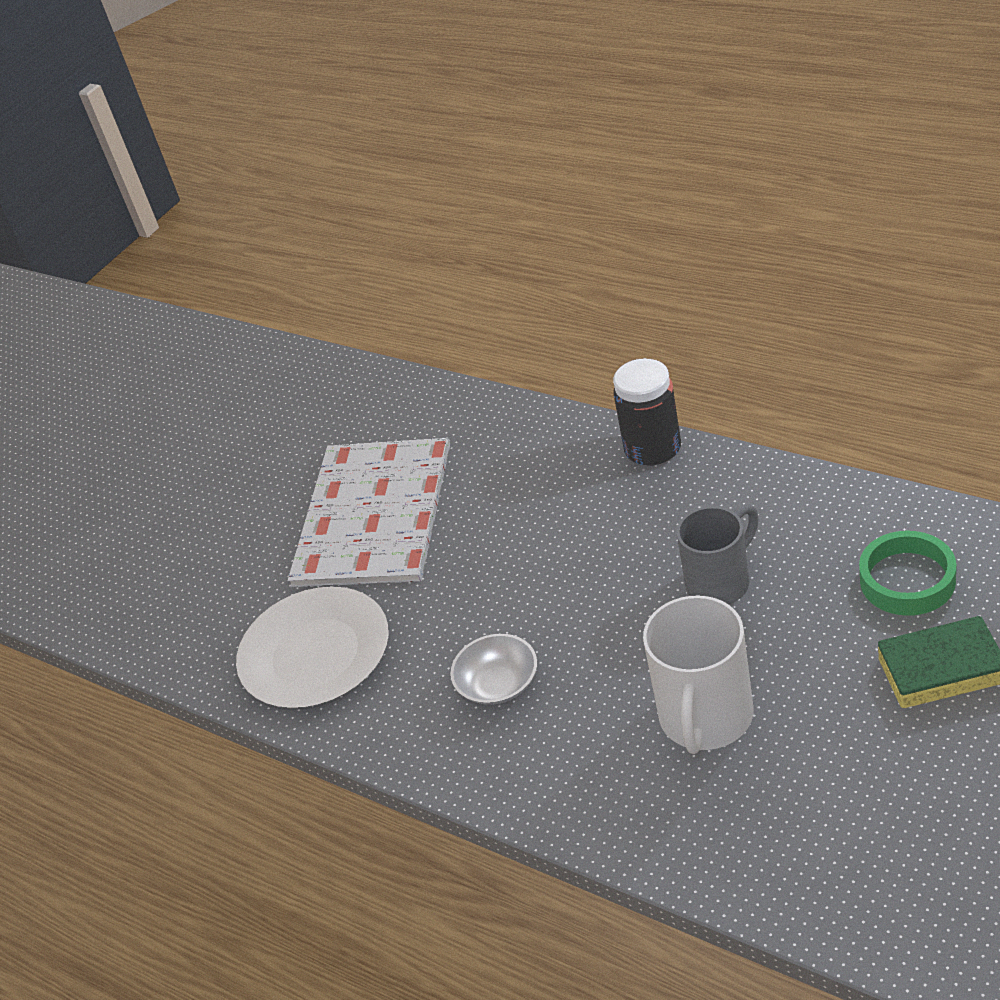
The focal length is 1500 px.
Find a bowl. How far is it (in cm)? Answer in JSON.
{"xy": [494, 668], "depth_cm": 151.9}
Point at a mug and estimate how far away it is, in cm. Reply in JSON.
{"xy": [702, 693], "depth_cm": 134.5}
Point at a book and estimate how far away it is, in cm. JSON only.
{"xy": [371, 514], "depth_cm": 171.0}
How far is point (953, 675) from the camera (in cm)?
137.6
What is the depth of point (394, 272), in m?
3.395
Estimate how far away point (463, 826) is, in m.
1.397
